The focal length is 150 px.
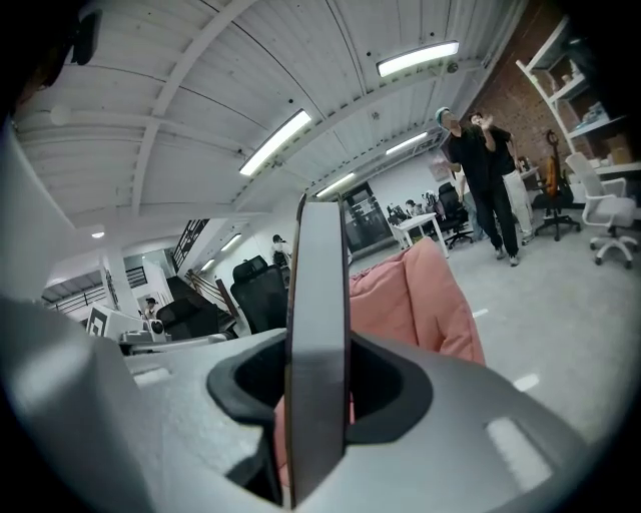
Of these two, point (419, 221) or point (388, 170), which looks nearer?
point (419, 221)

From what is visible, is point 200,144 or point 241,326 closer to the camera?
point 200,144

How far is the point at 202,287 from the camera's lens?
15.273ft

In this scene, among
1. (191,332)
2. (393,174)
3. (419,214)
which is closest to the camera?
(191,332)

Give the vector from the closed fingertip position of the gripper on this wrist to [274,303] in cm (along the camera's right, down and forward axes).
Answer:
(-43.0, 38.3, 125.0)

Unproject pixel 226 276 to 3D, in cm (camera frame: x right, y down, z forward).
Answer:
(-324.9, 66.1, 468.6)

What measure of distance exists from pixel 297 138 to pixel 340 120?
0.783 metres

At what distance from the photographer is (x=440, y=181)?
384.9 cm

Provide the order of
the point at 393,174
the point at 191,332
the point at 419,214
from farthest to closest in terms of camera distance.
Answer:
the point at 393,174 > the point at 419,214 > the point at 191,332

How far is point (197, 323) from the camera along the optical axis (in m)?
1.005

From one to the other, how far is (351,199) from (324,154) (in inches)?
76.43

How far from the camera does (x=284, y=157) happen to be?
2420mm

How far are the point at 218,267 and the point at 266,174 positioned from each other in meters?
3.868

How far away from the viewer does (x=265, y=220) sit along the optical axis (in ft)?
13.929

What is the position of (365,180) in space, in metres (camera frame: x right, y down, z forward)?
(1.443, -2.508, 4.571)

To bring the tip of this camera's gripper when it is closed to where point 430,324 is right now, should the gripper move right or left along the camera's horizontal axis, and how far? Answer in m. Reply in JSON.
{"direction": "right", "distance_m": 0.311}

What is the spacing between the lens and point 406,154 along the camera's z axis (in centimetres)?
401.6

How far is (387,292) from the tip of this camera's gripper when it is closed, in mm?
474

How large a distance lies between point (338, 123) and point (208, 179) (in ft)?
7.786

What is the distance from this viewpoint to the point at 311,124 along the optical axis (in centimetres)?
203.6

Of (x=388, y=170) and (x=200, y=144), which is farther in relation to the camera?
(x=388, y=170)

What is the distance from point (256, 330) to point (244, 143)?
2.466 meters

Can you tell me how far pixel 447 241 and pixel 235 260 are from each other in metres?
5.768

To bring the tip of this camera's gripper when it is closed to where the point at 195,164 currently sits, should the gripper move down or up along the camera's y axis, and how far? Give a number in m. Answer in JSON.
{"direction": "up", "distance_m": 1.413}

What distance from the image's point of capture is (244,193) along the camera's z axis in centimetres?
295.3

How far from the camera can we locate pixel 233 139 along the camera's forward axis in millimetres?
1609

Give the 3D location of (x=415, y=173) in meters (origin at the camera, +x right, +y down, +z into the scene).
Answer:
(3.040, -2.693, 4.074)
